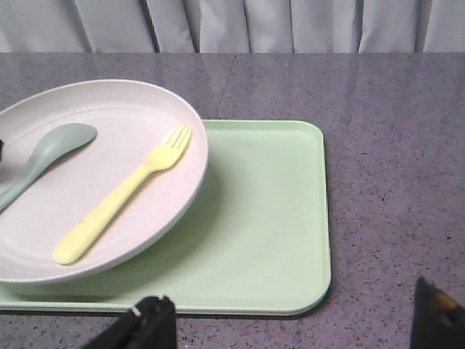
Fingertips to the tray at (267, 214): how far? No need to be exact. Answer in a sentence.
Right now, the tray at (267, 214) is 29 cm from the gripper tips.
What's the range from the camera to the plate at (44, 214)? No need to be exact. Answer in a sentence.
By my estimate, the plate at (44, 214) is 40 cm from the camera.
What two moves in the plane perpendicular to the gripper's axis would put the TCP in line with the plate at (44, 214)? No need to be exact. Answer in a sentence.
Aligning the claw with the plate at (44, 214) in the gripper frame takes 22 cm left and 8 cm down.
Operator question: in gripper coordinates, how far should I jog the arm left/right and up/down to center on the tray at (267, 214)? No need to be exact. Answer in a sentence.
The in-plane displacement from the gripper axis to the tray at (267, 214) amounts to 2 cm left and 8 cm down.
